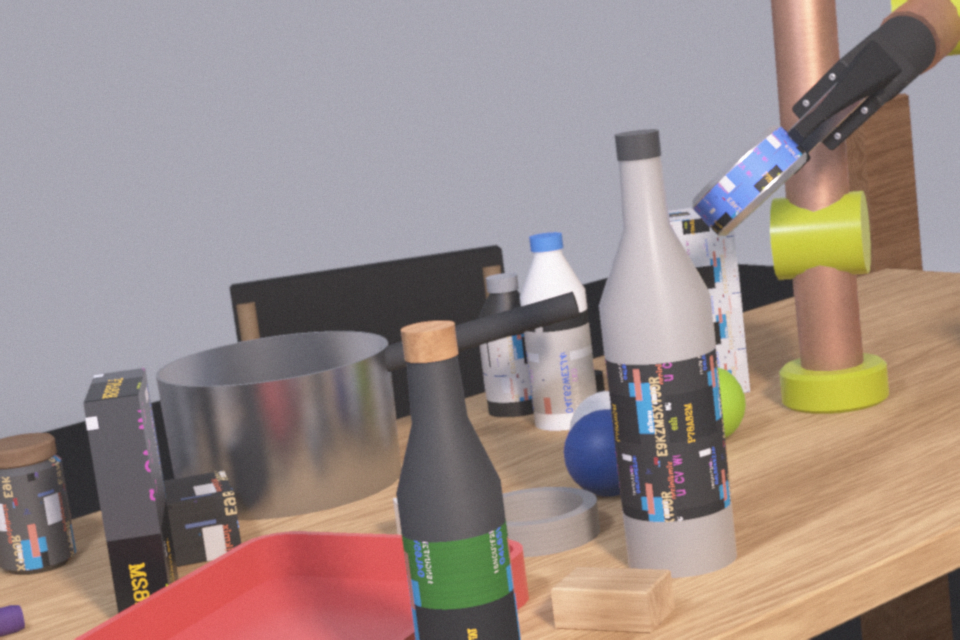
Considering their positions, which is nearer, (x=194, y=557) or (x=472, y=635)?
(x=472, y=635)

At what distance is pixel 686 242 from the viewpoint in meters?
1.765

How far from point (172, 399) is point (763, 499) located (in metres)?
0.495

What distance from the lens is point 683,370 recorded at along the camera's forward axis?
1277 mm

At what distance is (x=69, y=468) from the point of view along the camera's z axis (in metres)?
5.490

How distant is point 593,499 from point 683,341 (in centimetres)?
20.0

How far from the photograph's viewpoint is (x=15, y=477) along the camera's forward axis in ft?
4.847

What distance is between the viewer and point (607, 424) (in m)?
1.487

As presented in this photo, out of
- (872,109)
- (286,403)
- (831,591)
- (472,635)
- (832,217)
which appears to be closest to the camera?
(472,635)

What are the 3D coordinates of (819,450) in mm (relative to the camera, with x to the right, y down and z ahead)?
(279, 107, 1570)

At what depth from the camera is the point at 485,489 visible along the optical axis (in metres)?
1.064

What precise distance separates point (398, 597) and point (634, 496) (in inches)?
7.01

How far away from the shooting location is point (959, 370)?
1.777 meters

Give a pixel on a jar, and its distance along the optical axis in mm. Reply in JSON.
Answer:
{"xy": [33, 506], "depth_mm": 1484}

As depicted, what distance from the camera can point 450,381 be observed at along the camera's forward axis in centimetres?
106.1

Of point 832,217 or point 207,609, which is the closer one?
point 207,609

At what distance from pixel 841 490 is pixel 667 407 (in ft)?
0.786

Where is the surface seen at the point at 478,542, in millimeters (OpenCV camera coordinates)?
(-1, 124, 1063)
